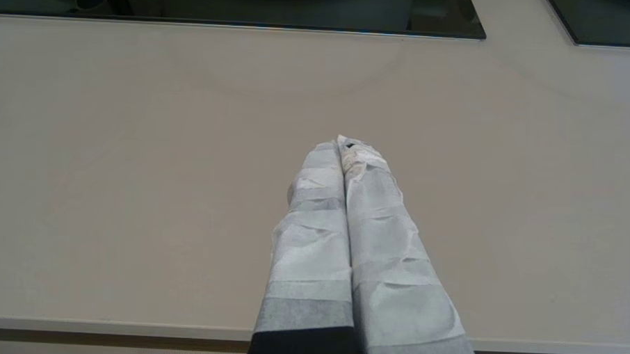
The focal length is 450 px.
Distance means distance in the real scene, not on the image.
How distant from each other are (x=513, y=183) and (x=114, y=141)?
26.8cm

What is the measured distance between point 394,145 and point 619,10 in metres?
0.297

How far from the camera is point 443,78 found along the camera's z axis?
0.356 meters

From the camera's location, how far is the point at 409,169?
0.298 metres

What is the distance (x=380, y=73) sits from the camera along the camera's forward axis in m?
0.356

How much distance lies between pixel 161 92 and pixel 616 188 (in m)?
0.324

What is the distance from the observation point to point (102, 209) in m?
0.268

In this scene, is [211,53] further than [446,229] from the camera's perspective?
Yes

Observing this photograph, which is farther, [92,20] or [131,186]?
[92,20]

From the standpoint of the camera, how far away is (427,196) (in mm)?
285

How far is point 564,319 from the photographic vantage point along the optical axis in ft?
0.787

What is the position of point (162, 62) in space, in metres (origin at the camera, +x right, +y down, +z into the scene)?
(-0.122, -0.091, 0.352)

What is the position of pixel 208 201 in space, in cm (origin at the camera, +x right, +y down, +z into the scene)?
(-6.6, 1.5, 27.5)

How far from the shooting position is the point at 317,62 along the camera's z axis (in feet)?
1.184

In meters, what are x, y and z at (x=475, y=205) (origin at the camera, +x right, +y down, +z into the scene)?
(0.100, 0.018, 0.282)

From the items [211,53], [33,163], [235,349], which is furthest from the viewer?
[211,53]

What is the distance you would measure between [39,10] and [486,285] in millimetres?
423

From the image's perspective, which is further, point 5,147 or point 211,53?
point 211,53

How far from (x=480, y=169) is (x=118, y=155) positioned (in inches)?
9.50

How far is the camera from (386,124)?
323 millimetres

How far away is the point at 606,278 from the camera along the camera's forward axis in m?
0.256

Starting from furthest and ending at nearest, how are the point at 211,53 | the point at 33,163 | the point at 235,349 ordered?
1. the point at 211,53
2. the point at 33,163
3. the point at 235,349

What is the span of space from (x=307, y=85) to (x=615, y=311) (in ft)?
0.800
